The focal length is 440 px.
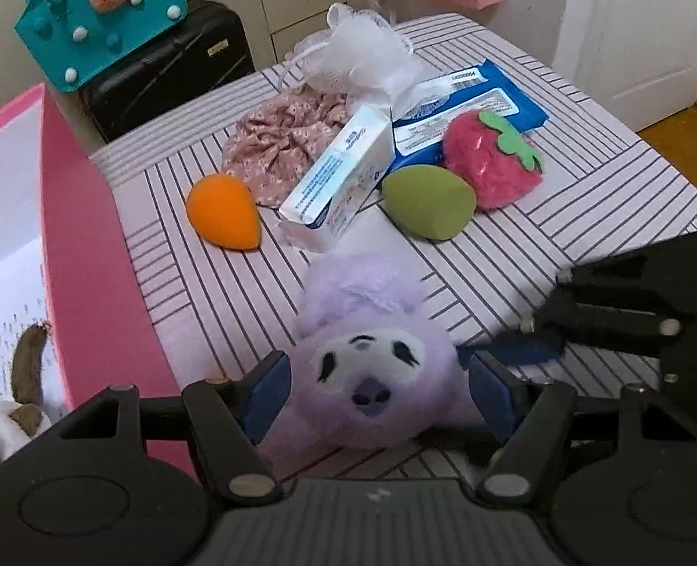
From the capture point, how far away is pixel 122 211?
288 mm

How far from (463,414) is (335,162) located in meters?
0.141

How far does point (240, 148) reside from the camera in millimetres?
265

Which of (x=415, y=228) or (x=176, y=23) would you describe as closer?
(x=415, y=228)

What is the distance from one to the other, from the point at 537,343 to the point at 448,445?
64mm

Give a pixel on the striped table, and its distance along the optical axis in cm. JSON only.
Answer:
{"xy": [576, 202], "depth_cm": 25.1}

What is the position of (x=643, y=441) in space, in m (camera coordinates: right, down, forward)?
(0.053, 0.030, 0.063)

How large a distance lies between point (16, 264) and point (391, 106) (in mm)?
302

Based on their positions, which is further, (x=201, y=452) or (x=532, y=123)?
(x=532, y=123)

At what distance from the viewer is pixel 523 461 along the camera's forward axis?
65 millimetres

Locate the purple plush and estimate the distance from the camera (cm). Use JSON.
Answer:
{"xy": [372, 365], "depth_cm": 16.4}

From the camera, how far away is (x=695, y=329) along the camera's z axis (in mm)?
119

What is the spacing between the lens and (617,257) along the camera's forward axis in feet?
0.519

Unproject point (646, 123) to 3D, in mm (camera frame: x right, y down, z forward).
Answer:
(965, -511, 1102)

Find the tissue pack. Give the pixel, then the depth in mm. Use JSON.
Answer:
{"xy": [340, 179], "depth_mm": 219}

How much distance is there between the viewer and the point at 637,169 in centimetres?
26.2

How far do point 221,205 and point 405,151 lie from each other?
12.0 cm

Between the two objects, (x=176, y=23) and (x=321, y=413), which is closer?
(x=321, y=413)

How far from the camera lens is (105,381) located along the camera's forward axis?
13.2cm

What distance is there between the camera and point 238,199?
0.240 meters

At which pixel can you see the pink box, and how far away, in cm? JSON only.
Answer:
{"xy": [80, 260], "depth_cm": 16.5}
